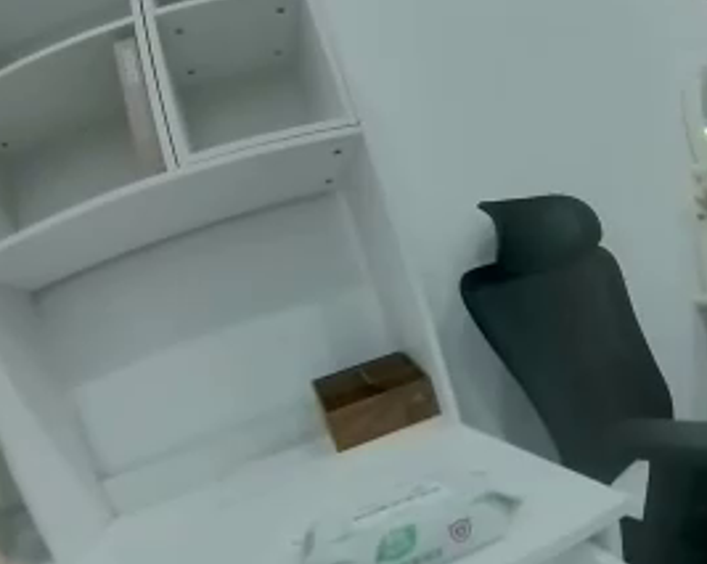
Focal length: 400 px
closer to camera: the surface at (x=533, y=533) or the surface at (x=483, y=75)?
That's the surface at (x=533, y=533).
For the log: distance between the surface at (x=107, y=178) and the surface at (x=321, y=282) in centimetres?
~49.3 cm
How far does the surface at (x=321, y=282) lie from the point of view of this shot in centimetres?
83.5 cm.
